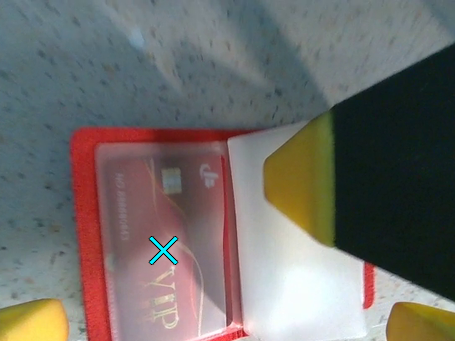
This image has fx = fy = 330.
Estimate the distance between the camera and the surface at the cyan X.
approximately 143mm
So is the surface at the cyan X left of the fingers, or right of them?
left
